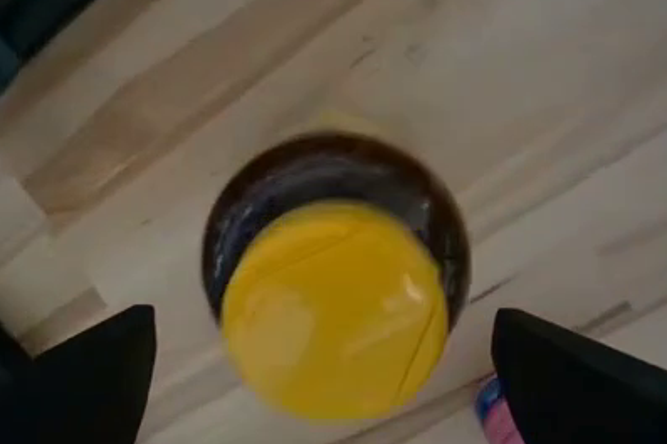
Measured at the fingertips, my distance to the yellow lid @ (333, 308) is 7 millimeters.
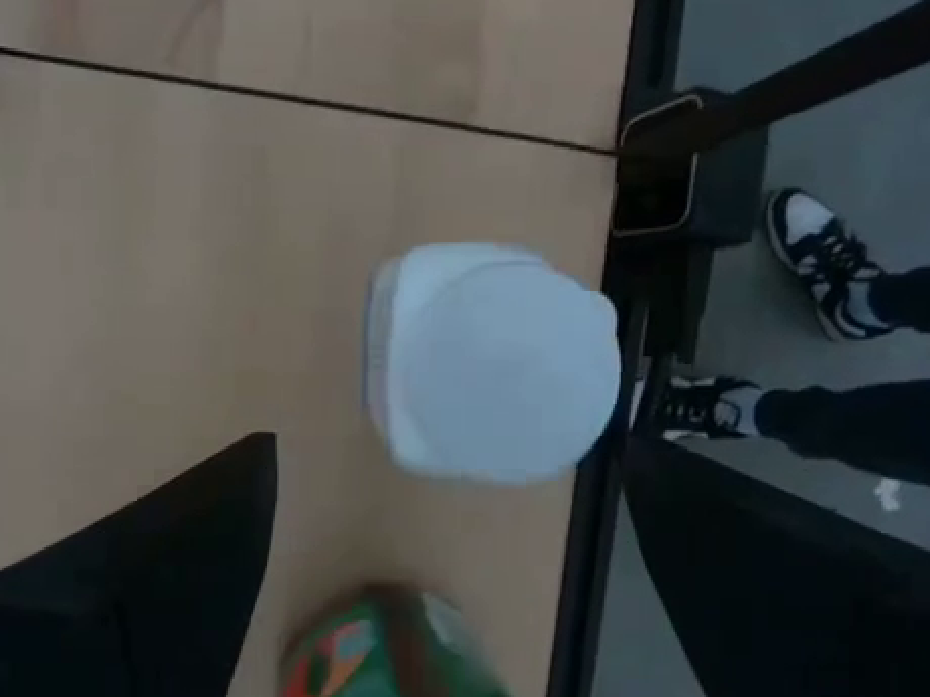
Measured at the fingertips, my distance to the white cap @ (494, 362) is 19 millimeters.
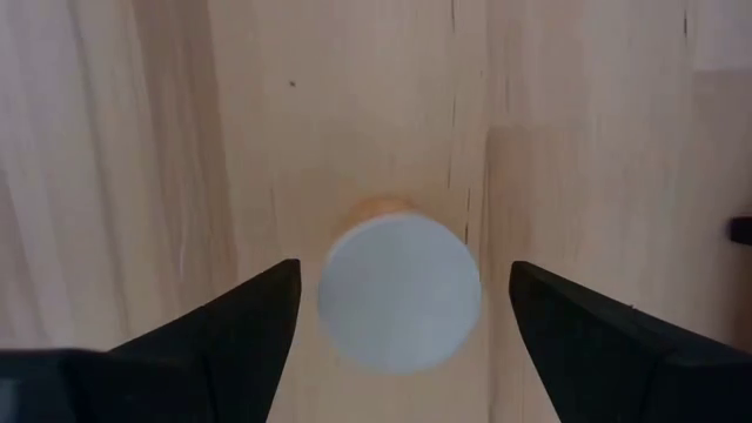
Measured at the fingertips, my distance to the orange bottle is 6 millimeters.
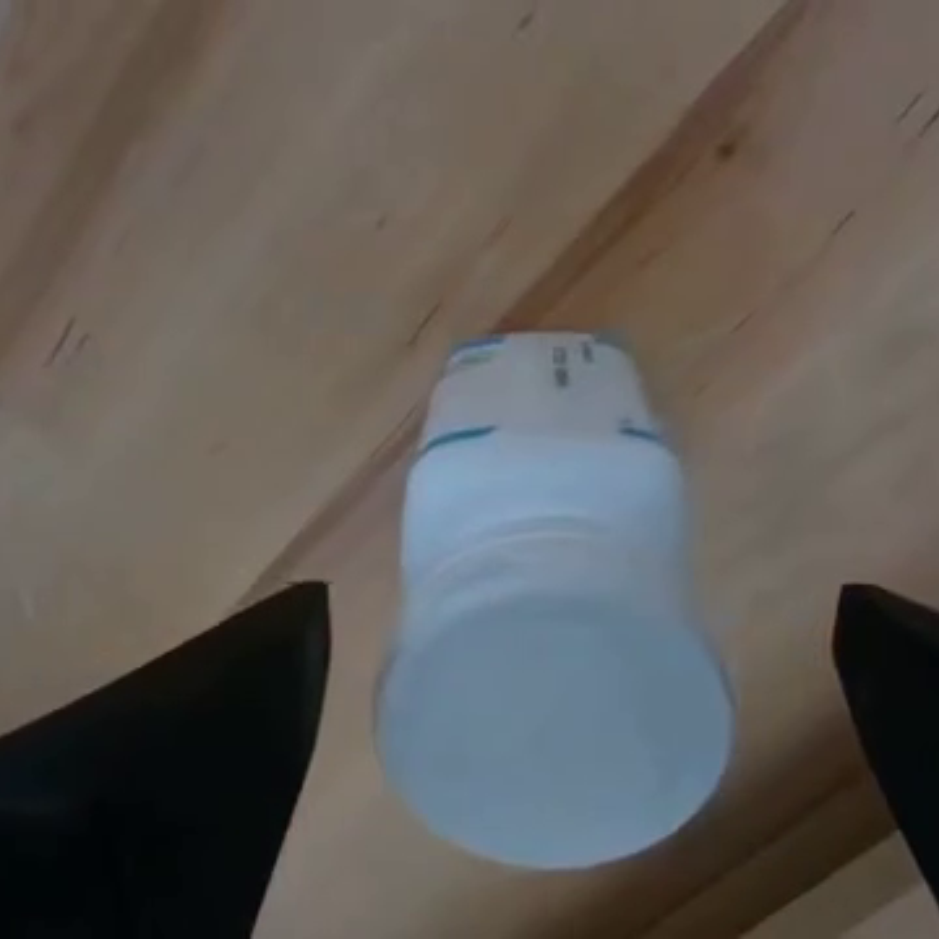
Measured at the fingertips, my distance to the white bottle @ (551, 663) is 24 millimeters.
